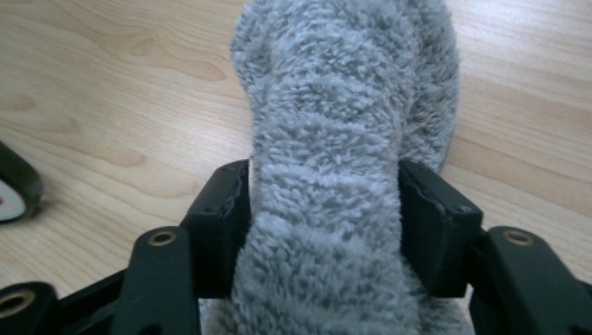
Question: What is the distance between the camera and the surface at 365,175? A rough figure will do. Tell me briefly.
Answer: Approximately 7 centimetres.

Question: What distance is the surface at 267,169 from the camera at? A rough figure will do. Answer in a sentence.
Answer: I'd estimate 7 centimetres.

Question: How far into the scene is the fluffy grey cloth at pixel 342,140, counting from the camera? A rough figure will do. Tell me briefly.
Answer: Close to 7 centimetres.

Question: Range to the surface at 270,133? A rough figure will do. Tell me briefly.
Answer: Maybe 8 centimetres.

